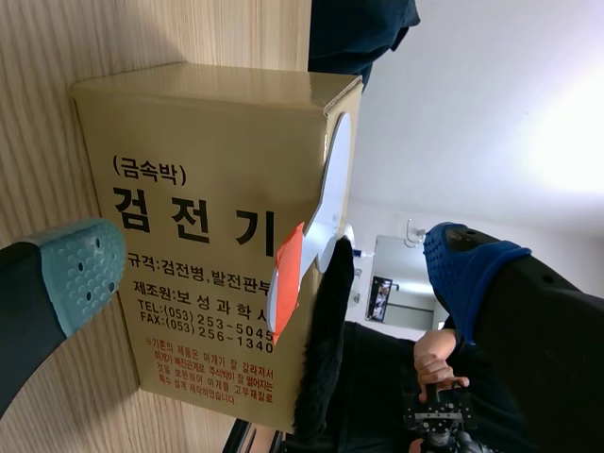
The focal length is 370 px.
Could you check if the point at (22, 99) is closer to the camera than 30 centimeters?
A) No
B) Yes
Answer:
B)
What distance separates the point at (268, 417) from the camera?
A) 60 centimeters
B) 35 centimeters
C) 12 centimeters
D) 20 centimeters
Answer:
D)
In the actual world, the point at (245, 287) is how far from the point at (268, 417)?
A) 16 centimeters
B) 5 centimeters
C) 9 centimeters
D) 28 centimeters
Answer:
C)
